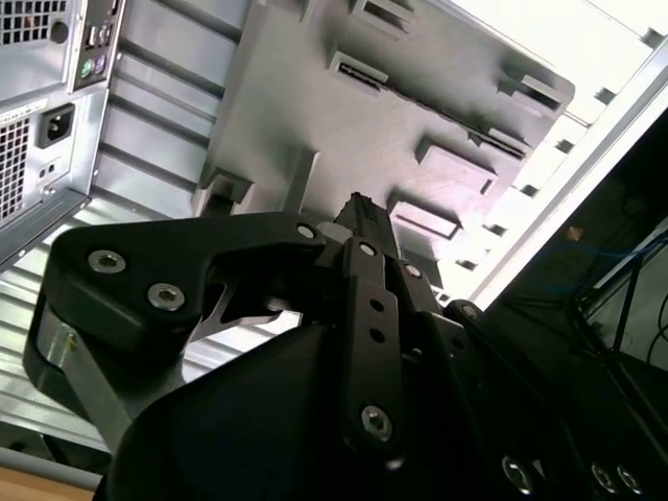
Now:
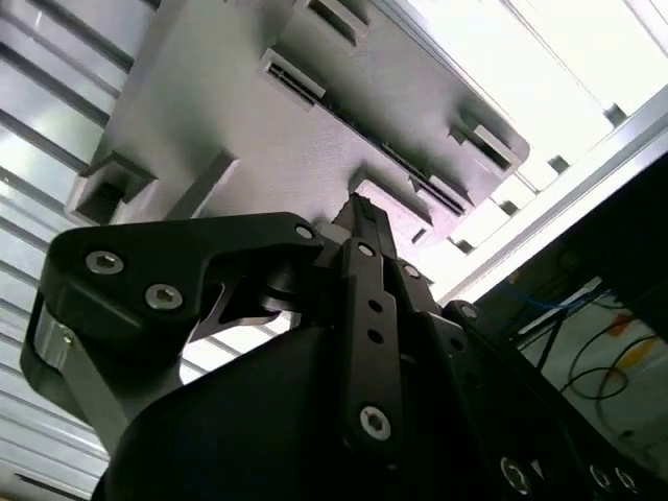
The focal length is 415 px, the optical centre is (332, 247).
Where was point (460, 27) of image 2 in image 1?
out of view
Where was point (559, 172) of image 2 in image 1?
[607, 103]
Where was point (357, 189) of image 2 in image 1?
[424, 157]
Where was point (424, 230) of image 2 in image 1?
[490, 180]
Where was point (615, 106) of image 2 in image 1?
[650, 31]
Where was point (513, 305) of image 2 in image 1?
[582, 262]
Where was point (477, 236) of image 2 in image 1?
[539, 179]
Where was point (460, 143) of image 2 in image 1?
[511, 95]
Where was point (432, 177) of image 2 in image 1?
[491, 130]
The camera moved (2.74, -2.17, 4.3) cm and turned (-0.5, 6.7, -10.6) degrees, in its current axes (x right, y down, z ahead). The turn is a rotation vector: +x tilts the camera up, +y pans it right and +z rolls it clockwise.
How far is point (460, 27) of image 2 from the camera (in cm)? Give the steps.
Match in image 1: out of view, so can't triangulate
Depth: about 21.8 cm
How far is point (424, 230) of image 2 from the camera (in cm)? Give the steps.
Match in image 1: (490, 180)
Lens distortion: small
With the camera's turn undone = (490, 180) rotated by (0.5, -6.7, 10.6) degrees = (446, 204)
Disparity in y = 204 - 230 = -26 px
Pixels from centre = 204 - 247 = -43 px
Depth = (focal length * move down - pixels from centre * move ahead) / disparity = (415 * (-2.17) - (-43) * 4.3) / (-26) = (-900.55 - (-184.9)) / (-26) = -715.65 / (-26) = 27.5 cm
